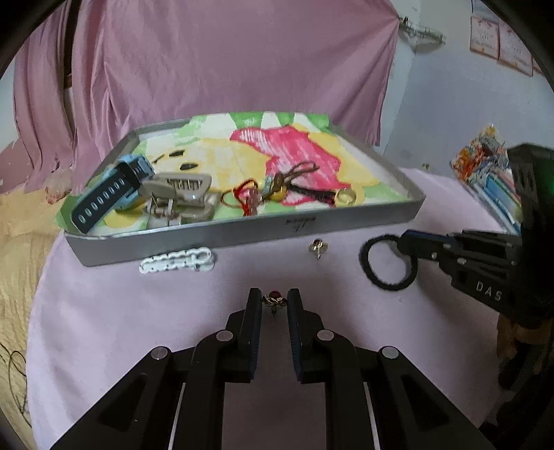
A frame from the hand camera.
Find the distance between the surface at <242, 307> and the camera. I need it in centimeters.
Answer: 12.7 cm.
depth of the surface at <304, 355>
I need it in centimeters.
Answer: 6.9 cm.
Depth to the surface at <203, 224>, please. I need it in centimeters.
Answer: 12.6 cm.
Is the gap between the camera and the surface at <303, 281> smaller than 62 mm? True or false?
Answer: False.
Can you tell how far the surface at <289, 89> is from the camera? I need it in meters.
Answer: 0.780 m.
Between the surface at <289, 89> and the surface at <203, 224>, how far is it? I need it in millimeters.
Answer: 946 mm.
